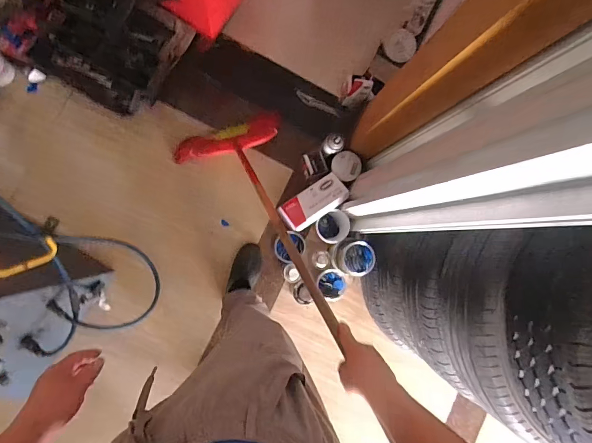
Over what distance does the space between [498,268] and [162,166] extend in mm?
1090

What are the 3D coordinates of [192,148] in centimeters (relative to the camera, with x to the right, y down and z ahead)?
(-34.0, -24.1, 119.5)

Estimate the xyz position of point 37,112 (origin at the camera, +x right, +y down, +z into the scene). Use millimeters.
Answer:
(-840, -355, 1183)

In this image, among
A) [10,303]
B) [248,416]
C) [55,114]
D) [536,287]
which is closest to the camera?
[248,416]

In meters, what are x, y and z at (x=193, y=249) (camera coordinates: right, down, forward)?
(-0.365, 0.100, 1.295)

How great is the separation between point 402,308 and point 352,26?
995mm

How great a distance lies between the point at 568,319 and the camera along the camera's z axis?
509 millimetres

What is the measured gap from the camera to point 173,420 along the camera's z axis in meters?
0.384

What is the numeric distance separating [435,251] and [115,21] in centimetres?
112.2

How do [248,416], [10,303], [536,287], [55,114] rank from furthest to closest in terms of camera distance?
1. [55,114]
2. [10,303]
3. [536,287]
4. [248,416]

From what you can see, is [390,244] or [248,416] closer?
[248,416]

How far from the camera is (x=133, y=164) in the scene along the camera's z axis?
1281mm

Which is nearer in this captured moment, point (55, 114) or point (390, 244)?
point (390, 244)

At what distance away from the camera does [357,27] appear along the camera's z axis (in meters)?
1.307

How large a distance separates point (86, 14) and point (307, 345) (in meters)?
1.280

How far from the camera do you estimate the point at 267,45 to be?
4.205 feet

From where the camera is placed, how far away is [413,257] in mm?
919

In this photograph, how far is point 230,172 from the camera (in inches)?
50.08

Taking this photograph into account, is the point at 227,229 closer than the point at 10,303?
No

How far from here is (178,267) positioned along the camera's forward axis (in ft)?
4.188

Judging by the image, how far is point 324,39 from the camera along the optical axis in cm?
130.6

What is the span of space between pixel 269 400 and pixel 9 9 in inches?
54.49

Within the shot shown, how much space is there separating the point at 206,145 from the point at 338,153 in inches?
17.18
